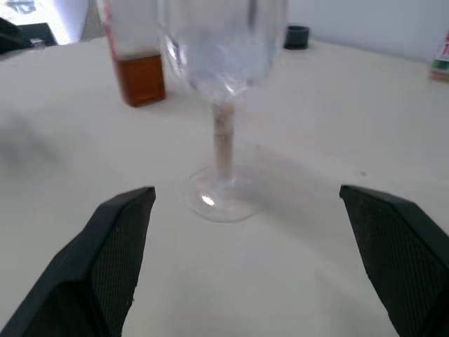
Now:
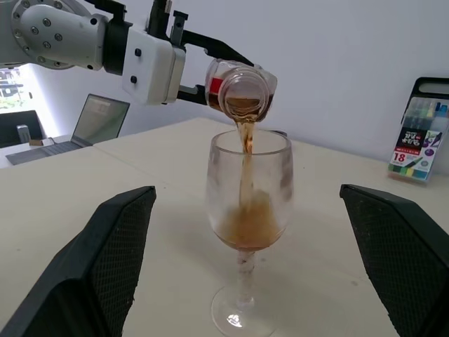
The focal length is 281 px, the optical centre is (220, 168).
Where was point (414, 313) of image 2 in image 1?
on the gripper
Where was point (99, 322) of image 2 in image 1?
on the gripper
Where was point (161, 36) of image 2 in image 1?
out of view
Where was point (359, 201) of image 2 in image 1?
on the gripper
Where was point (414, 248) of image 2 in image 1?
on the gripper
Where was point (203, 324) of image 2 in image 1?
[174, 201]
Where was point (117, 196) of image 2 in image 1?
on the gripper
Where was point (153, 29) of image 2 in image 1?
out of view
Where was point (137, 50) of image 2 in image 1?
out of view
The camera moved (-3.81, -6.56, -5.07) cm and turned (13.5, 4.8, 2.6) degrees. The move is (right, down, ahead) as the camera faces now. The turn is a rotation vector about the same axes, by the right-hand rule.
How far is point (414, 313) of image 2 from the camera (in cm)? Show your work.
Same point in image 1: it moves with the camera, so can't triangulate
Estimated depth ≈ 6.5 cm
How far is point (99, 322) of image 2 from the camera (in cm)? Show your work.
Same point in image 1: it moves with the camera, so can't triangulate
Estimated depth ≈ 6.2 cm
